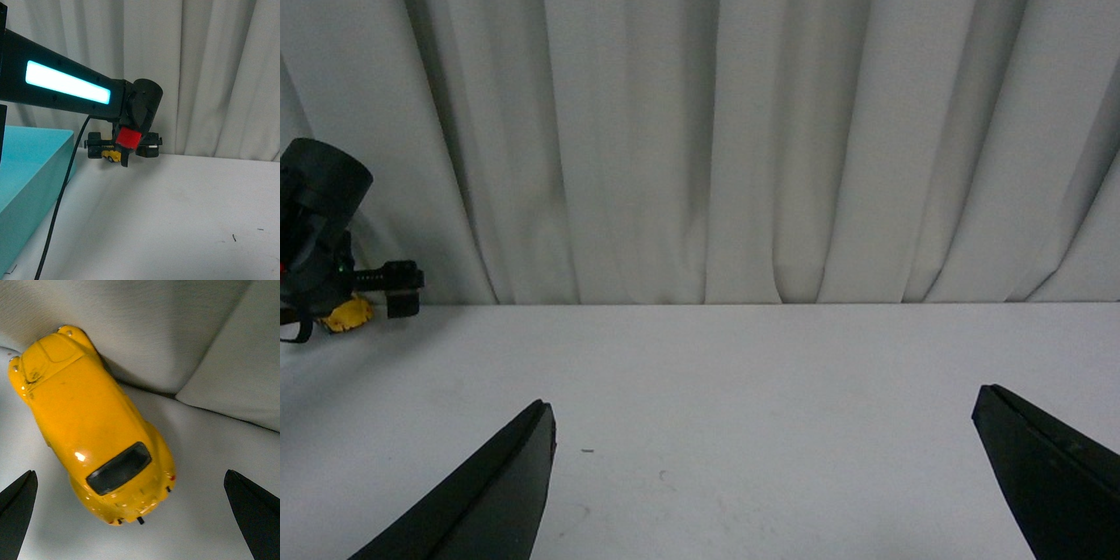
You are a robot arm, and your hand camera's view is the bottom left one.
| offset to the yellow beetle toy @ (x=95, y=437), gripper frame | left 1.3 cm / up 2.0 cm / back 0.3 cm |
